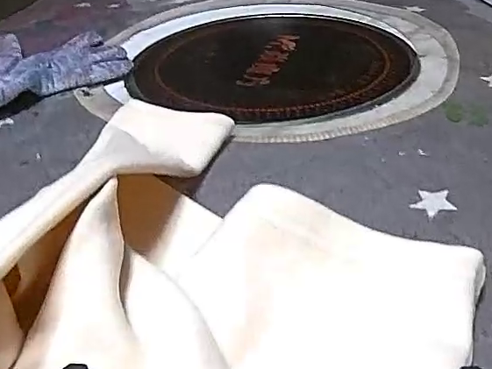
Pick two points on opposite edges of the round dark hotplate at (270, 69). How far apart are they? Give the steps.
Actual size ≈ 23.0 cm
Edge pixels: (133, 69), (417, 69)
Size in the image = 417 - 133 = 284 px
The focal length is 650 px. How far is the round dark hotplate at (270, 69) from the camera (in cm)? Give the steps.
Distance from the camera = focal length · actual size / size in the image = 650 · 23.0 / 284 = 52.6 cm
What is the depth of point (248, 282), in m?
0.268
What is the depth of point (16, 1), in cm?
314.5
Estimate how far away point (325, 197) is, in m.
0.350
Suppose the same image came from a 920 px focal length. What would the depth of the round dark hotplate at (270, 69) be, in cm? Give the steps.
Distance from the camera = focal length · actual size / size in the image = 920 · 23.0 / 284 = 74.5 cm
